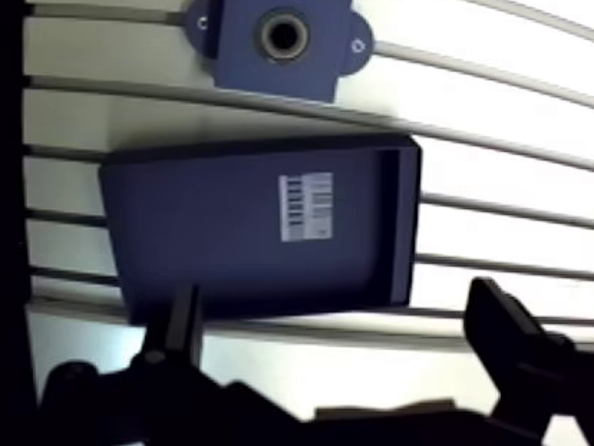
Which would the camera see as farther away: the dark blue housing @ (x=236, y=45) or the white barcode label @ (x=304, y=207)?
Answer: white barcode label
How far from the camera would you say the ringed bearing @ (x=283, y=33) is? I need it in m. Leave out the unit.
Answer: 0.312
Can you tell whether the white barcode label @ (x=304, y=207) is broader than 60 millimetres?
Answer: Nope.
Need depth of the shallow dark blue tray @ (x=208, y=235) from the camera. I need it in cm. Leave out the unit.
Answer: 39.4
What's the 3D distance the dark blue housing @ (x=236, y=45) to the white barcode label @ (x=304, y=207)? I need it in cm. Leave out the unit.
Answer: 12.5
